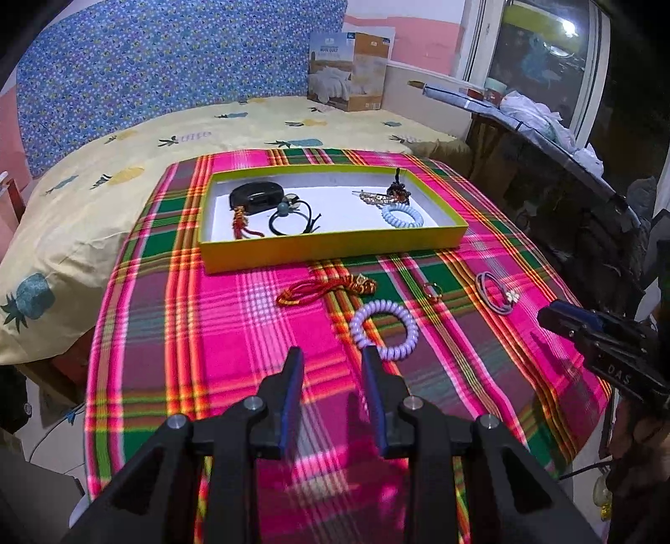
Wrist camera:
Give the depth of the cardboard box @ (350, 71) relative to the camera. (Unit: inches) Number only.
40.4
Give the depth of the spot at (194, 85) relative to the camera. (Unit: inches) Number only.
34.4
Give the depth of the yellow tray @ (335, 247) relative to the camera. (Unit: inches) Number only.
8.9
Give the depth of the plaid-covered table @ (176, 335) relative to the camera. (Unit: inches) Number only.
6.4
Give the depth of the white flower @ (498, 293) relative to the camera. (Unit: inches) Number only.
9.5
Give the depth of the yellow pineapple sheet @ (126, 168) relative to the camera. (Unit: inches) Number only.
20.0
